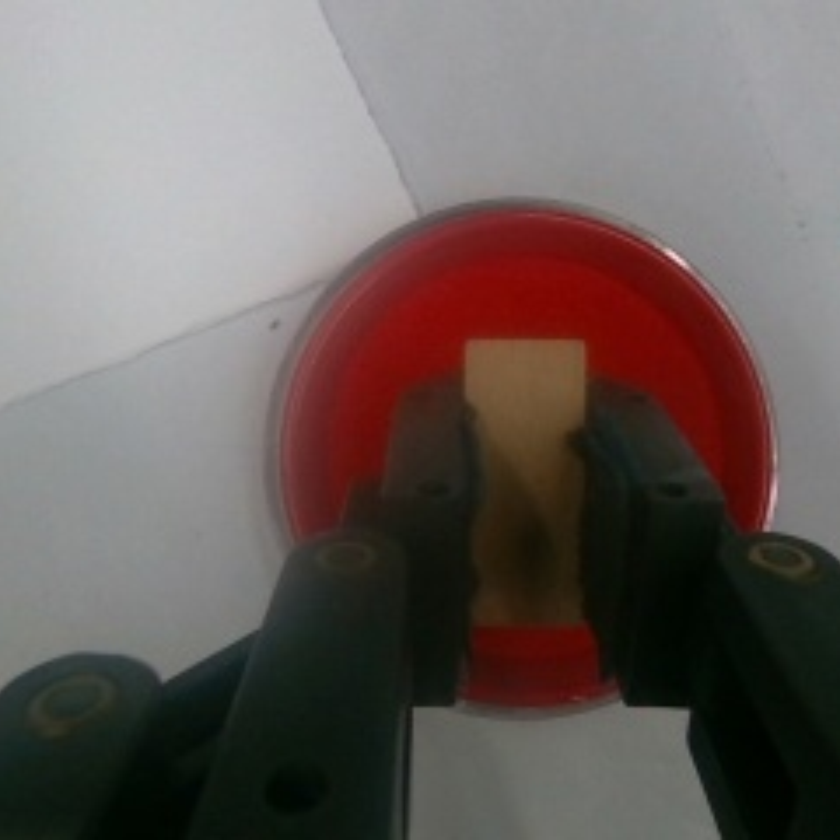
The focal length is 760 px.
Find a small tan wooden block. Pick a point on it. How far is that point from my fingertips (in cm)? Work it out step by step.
Where the fingertips would meet: at (516, 478), depth ≈ 11.2 cm
Small tan wooden block: at (523, 376), depth ≈ 9.6 cm
Ahead = object depth - fingertip depth = 9.6 - 11.2 = -1.6 cm
Right of the fingertips ≈ 0.0 cm
Down from the fingertips ≈ -1.4 cm
Total distance = sqrt(ahead^2 + right^2 + down^2) = sqrt((-1.6)^2 + 0.0^2 + (-1.4)^2) = 2.1 cm
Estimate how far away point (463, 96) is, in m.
0.130
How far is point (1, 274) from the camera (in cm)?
12.2
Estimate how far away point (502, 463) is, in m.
0.098
